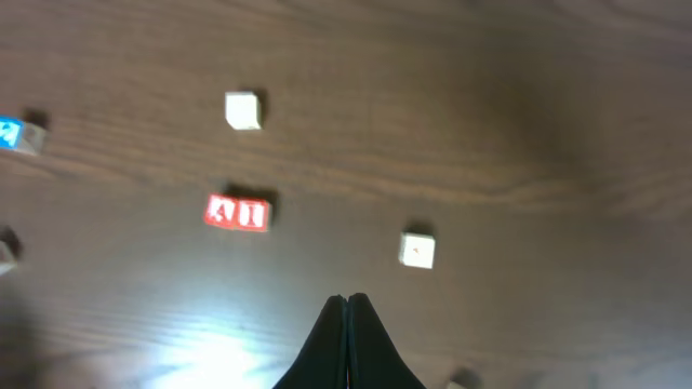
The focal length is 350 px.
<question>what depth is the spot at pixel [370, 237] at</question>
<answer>398 mm</answer>
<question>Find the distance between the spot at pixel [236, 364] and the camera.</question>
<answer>380 mm</answer>
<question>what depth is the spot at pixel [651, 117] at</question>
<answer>428 mm</answer>
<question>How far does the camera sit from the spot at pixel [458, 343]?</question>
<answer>392 mm</answer>
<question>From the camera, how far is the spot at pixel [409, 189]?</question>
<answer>406 mm</answer>
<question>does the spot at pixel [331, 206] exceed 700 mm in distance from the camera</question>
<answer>no</answer>
